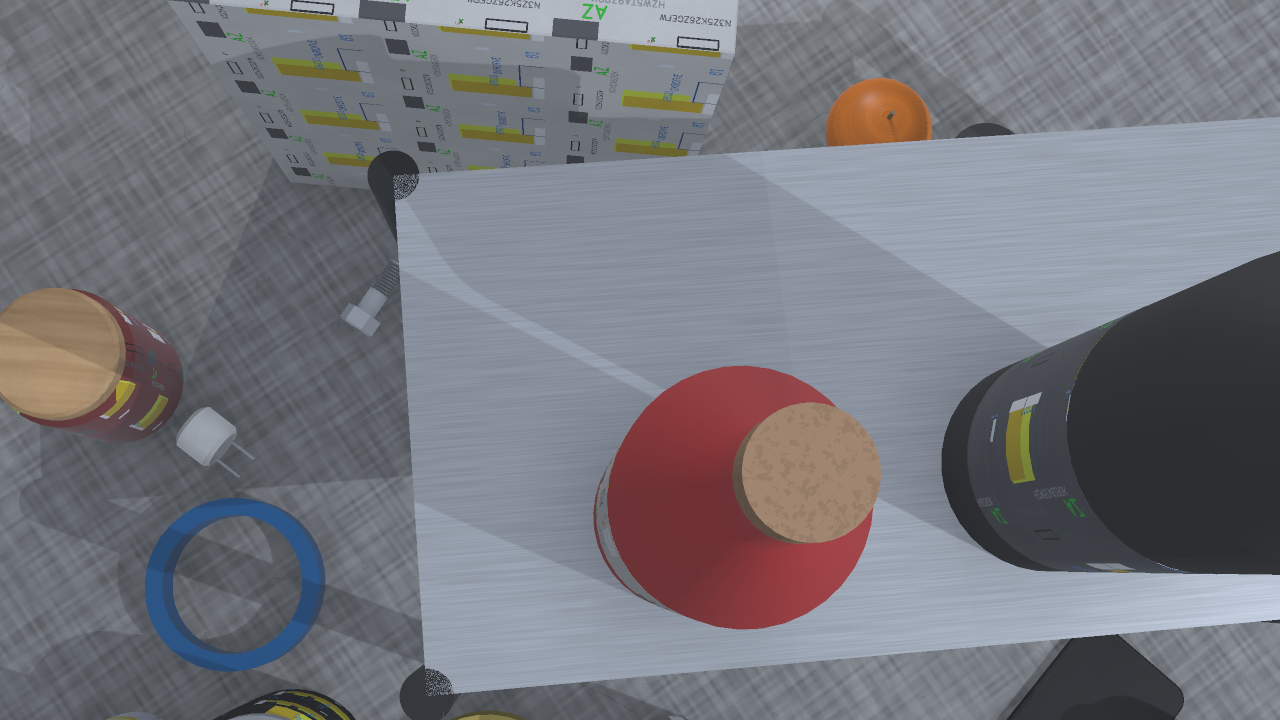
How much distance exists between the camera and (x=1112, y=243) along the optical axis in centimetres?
64.9

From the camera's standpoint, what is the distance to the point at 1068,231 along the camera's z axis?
648 millimetres

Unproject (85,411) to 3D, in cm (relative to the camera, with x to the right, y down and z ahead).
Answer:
(-27.3, 2.5, 74.8)

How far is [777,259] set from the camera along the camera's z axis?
639 millimetres

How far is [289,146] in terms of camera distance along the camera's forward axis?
81.0 centimetres

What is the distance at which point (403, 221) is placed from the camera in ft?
2.072

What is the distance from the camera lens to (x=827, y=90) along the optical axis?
0.918 metres

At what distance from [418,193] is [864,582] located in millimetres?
245

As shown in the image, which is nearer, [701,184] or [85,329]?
[701,184]

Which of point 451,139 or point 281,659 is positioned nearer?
point 451,139

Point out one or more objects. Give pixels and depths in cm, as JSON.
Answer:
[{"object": "bolt", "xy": [372, 301], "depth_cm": 86.9}, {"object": "plug", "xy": [208, 438], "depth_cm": 84.2}]

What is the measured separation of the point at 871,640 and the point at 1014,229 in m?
0.184

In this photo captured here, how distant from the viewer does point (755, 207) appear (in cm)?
64.1

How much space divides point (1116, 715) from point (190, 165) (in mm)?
623

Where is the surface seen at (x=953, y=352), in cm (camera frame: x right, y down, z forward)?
(13.2, -0.3, 63.8)

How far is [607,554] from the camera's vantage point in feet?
1.825

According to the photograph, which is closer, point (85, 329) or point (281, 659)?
point (85, 329)

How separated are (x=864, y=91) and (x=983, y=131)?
0.084 m
